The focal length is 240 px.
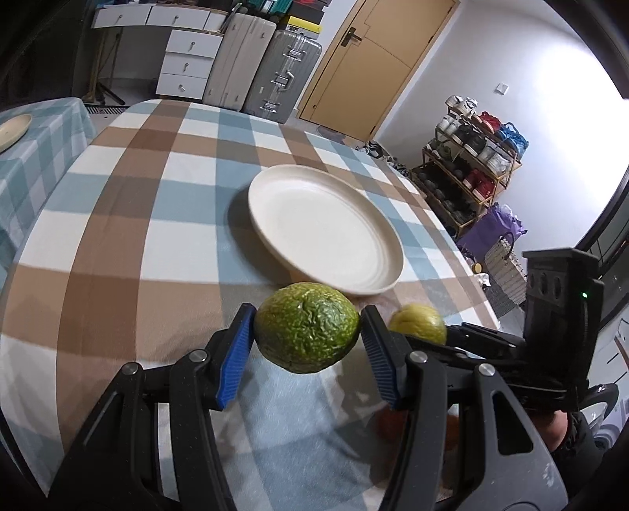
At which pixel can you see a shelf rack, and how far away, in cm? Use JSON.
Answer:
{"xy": [472, 165], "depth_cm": 133.5}

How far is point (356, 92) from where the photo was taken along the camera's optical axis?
196.6 centimetres

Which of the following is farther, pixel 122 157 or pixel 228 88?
pixel 228 88

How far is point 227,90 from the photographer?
126.8 cm

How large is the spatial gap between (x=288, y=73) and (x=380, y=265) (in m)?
1.535

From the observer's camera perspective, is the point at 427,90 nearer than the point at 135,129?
No

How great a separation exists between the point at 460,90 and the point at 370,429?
2.418 meters

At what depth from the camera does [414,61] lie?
174.1 cm

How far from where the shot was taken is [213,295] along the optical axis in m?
0.163

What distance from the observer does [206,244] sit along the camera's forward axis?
7.45 inches

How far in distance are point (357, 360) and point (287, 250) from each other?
114 millimetres

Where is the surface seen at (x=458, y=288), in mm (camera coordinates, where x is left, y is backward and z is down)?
(-244, -336, 70)

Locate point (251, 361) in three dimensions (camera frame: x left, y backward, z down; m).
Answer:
(0.038, -0.143, 0.076)

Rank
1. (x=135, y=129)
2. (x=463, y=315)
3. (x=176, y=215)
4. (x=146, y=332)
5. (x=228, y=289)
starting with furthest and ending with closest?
1. (x=463, y=315)
2. (x=135, y=129)
3. (x=176, y=215)
4. (x=228, y=289)
5. (x=146, y=332)

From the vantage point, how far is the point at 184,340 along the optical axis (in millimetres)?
131

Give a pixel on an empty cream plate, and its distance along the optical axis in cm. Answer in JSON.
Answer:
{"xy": [326, 232], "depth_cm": 26.7}

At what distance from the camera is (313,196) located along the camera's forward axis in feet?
0.992

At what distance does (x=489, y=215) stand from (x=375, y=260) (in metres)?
1.373

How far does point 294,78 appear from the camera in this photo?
131.4 cm
